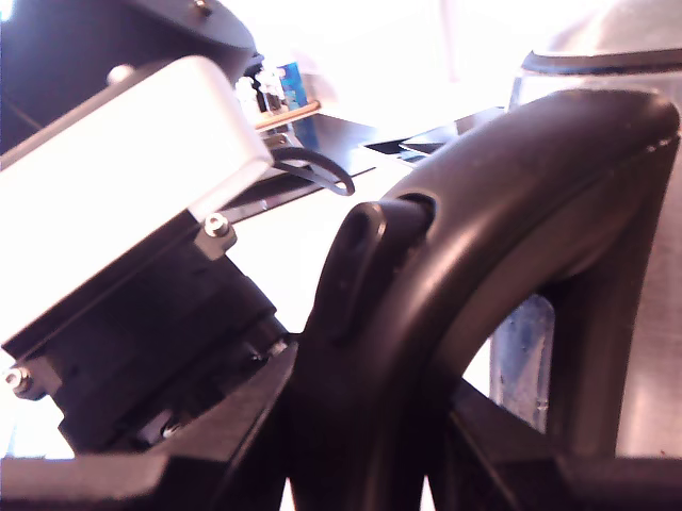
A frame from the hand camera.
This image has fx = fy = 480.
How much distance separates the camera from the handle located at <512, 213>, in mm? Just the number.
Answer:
78
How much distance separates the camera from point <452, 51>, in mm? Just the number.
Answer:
760
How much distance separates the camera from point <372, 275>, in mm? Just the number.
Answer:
81
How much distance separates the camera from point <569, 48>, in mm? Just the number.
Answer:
96
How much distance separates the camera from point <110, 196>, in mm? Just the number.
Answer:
95
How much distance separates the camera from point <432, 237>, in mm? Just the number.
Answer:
80
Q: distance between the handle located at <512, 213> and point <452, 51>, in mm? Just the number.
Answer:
762
